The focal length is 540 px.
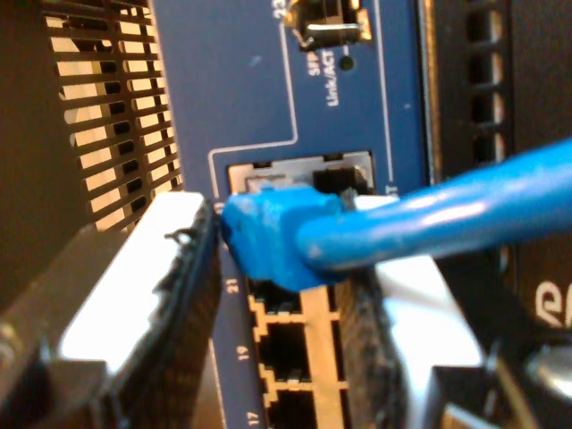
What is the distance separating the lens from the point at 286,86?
0.093 m

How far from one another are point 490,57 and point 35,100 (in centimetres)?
28.8

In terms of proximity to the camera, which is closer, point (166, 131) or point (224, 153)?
point (224, 153)

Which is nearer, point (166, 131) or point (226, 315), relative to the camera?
point (226, 315)

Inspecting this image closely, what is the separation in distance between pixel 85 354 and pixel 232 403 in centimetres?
5.7

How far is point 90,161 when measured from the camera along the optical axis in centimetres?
35.6

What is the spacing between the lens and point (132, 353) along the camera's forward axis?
62 mm

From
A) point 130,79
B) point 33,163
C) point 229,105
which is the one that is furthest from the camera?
point 130,79

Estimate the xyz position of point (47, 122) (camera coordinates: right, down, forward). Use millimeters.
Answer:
(-140, -52, 315)

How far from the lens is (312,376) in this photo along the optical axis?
10.7cm

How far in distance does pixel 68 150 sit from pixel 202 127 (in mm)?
264

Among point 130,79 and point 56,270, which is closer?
point 56,270

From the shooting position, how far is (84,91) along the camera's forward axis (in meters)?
0.358

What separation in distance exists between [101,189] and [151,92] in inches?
5.10

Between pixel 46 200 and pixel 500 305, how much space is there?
0.946 ft

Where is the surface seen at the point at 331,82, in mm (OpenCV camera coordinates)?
(6, -22, 92)

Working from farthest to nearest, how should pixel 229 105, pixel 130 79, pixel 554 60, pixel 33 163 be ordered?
pixel 130 79, pixel 33 163, pixel 229 105, pixel 554 60

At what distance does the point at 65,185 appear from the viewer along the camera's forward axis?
32.6 cm

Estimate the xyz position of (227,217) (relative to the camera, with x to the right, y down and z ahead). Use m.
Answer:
(-0.012, 0.001, 0.096)

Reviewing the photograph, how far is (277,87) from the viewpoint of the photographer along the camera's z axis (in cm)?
9.3

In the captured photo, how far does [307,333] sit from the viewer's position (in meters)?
0.105

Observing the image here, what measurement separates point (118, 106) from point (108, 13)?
69mm

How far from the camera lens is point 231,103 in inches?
3.75
